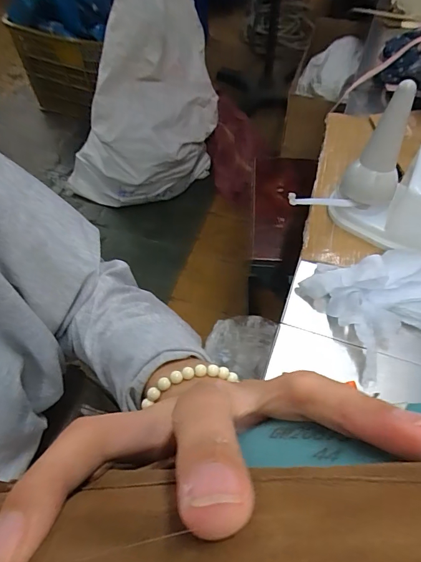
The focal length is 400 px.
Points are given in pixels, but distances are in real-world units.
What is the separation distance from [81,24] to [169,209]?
2.386ft

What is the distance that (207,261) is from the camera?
1.559 m

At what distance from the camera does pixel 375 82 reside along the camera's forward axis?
0.721 metres

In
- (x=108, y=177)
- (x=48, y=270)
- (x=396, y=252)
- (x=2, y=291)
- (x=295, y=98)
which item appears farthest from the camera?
(x=108, y=177)

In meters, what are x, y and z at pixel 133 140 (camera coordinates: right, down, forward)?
(-0.256, -0.467, 1.372)

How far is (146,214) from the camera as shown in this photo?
1.634 metres

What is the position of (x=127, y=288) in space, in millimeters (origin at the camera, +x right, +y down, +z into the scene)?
(-71, 6, 347)

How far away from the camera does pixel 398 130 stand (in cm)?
48.3

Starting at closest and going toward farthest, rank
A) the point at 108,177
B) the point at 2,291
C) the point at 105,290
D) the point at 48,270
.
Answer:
the point at 2,291
the point at 48,270
the point at 105,290
the point at 108,177

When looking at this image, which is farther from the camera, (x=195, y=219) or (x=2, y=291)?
(x=195, y=219)

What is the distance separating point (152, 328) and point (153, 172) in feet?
4.033

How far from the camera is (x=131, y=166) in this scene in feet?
4.729

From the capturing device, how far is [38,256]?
0.270 m

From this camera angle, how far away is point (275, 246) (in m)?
0.806

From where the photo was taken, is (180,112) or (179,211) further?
(179,211)

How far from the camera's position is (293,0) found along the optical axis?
2.296 m

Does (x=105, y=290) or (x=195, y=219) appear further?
(x=195, y=219)

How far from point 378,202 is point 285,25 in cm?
201.8

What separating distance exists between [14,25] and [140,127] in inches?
27.87

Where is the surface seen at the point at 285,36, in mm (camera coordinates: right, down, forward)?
(381, -1233, 2091)

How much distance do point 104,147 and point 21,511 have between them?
1.484m

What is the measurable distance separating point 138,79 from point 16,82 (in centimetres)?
101.9

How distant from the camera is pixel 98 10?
1.482 metres
